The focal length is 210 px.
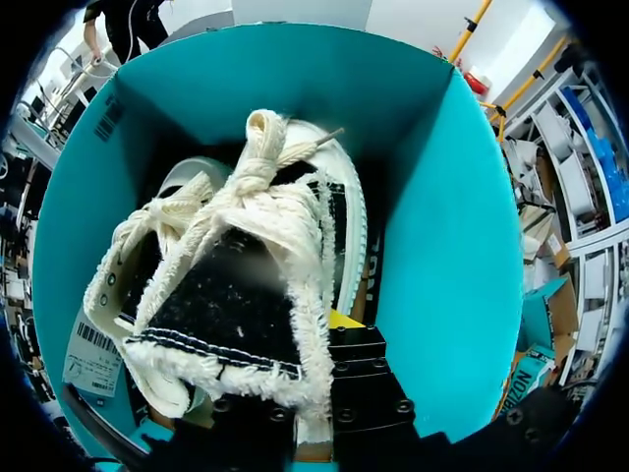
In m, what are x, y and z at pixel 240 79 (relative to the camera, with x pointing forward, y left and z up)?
(0.124, 0.061, 0.124)

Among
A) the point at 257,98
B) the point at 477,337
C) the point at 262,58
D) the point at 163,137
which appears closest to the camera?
the point at 477,337

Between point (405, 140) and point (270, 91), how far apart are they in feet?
0.428

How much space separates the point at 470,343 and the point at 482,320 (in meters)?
0.013

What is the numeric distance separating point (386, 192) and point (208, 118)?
0.198 m

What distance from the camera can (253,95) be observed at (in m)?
0.144

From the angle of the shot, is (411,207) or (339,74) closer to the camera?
(339,74)

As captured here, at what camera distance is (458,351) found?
0.240 feet

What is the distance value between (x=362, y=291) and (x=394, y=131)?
156 millimetres

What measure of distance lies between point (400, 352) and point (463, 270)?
2.93 inches

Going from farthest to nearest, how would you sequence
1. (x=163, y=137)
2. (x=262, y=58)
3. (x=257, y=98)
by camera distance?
(x=163, y=137) > (x=257, y=98) > (x=262, y=58)

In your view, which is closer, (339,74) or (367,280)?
(339,74)

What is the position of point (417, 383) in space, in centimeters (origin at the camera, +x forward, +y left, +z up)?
(9.2, -6.3, -9.3)

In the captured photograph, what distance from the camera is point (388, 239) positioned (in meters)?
0.180

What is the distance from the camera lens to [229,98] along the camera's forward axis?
5.71 inches

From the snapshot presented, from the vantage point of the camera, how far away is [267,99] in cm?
15.0

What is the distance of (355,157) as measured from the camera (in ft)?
0.725

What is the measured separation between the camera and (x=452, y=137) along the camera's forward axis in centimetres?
10.3

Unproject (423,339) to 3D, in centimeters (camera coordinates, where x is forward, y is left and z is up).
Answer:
(10.4, -6.6, -6.5)

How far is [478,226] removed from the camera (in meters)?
0.082

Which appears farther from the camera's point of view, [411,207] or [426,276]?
[411,207]

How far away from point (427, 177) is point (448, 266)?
6.9cm

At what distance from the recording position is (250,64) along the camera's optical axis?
0.362ft
